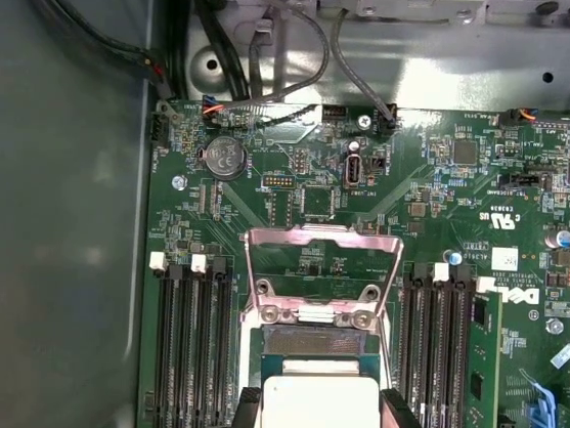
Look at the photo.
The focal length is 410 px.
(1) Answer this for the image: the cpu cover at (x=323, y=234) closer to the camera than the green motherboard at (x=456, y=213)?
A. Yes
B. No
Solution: A.
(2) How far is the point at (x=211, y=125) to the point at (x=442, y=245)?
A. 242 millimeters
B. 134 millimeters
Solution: B.
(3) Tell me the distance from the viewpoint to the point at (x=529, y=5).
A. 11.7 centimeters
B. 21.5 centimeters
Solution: B.
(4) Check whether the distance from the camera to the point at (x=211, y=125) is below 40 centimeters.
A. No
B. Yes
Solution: B.
